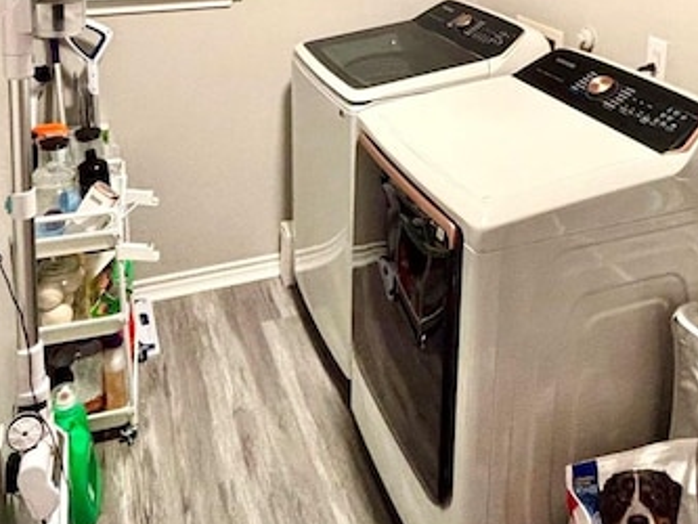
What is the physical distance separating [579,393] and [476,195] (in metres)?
0.44

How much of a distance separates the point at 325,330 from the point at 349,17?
1.08m

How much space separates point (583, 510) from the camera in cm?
158

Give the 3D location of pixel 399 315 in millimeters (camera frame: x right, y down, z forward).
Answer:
(108, 113, 1935)

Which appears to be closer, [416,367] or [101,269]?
[416,367]

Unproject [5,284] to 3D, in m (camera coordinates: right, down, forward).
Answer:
(-0.68, 0.04, 1.86)

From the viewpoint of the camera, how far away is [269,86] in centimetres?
306

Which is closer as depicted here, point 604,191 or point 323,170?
point 604,191

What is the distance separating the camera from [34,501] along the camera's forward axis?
58.7 inches

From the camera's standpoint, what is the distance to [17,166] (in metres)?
2.27

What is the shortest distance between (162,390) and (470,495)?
1256mm

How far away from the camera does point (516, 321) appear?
1.59 metres

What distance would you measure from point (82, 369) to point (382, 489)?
82 cm

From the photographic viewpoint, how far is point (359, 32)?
2.82m

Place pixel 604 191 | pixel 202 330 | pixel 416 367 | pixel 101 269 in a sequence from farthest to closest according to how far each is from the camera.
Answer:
1. pixel 202 330
2. pixel 101 269
3. pixel 416 367
4. pixel 604 191

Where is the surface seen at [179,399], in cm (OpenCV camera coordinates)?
(-48, 39, 265)

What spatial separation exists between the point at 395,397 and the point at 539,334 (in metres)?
0.49

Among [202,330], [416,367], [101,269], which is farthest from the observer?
[202,330]

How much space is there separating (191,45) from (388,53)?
707 mm

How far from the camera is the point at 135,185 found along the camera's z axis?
9.89ft

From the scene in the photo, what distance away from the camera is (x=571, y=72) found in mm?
2074

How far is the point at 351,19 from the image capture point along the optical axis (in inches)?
121
